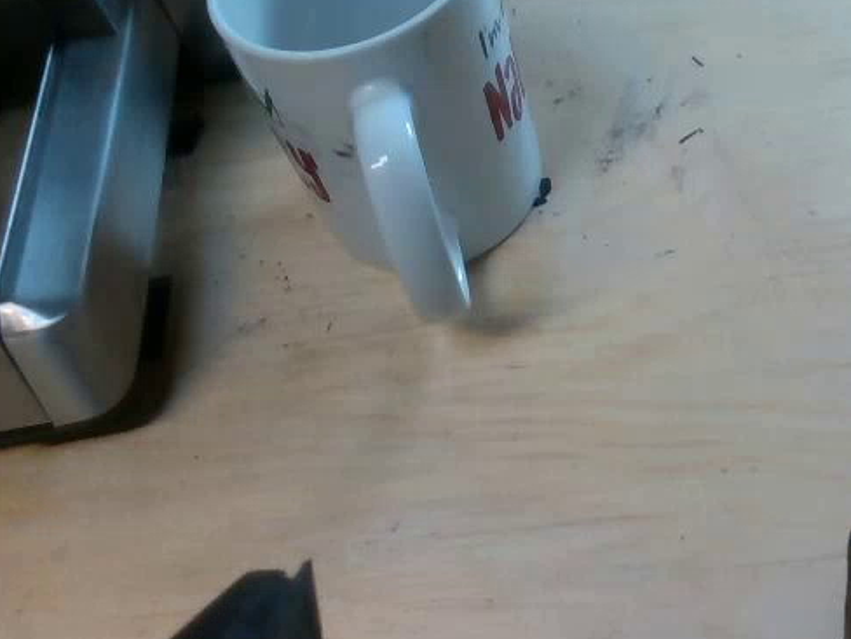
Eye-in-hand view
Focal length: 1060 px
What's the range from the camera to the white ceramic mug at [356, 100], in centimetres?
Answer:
Roughly 29.5 cm.
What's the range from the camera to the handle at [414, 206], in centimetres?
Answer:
Roughly 28.4 cm.
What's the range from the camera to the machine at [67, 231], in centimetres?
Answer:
Roughly 33.1 cm.
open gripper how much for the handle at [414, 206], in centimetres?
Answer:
That'd be about 1.7 cm.
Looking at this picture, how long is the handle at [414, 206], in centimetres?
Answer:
Roughly 6.8 cm at its longest.
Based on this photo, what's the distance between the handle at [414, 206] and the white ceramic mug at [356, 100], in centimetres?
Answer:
Somewhere around 3.7 cm.
